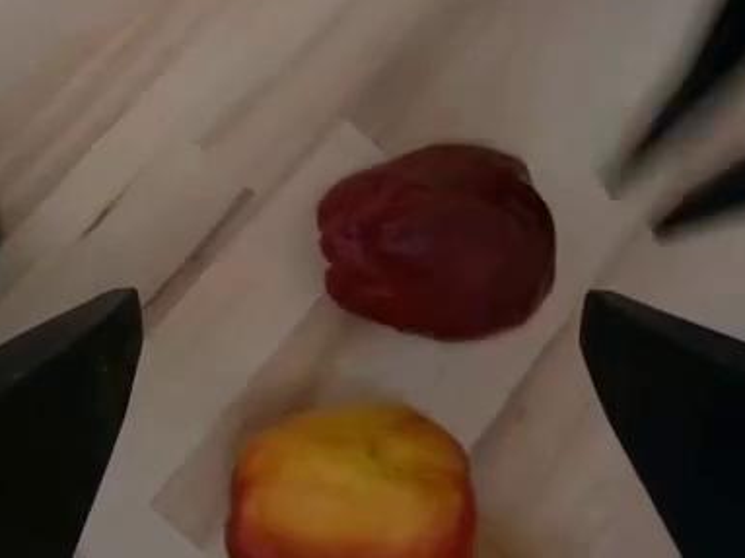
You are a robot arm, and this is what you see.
> Is the red-and-yellow pepper at pixel (351,481) less than 6.1 cm from the gripper's fingertips?
no
> does the maroon pepper at pixel (436,238) fall within 6 cm of gripper tips
no
